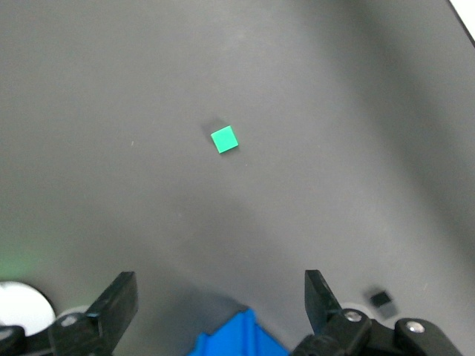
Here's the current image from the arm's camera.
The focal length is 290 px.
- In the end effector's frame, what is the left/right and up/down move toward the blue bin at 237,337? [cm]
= right by 0.6 / down by 26.3
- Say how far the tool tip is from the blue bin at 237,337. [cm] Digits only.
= 43.7
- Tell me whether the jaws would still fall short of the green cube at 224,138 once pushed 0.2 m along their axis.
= Yep.
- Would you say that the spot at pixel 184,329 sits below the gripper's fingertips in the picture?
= Yep.
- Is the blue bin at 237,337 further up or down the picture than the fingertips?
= Down.
